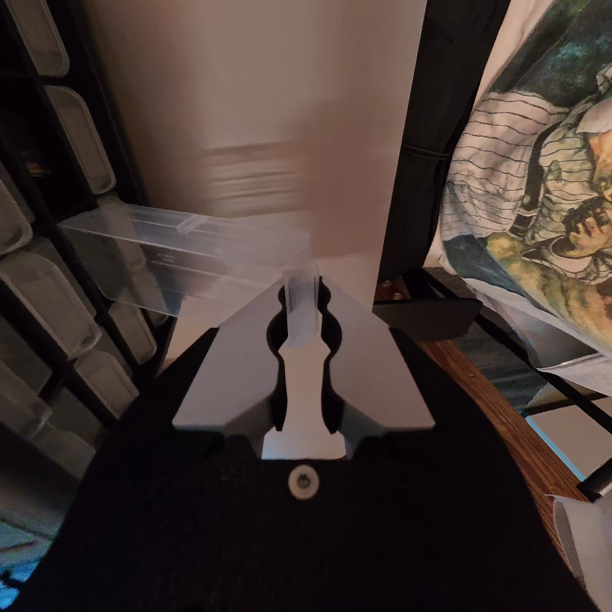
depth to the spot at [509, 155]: 254 millimeters.
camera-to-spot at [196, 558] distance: 41 millimeters.
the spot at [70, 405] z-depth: 134 millimeters.
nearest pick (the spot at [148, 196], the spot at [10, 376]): The spot at [10, 376].
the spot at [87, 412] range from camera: 146 millimeters.
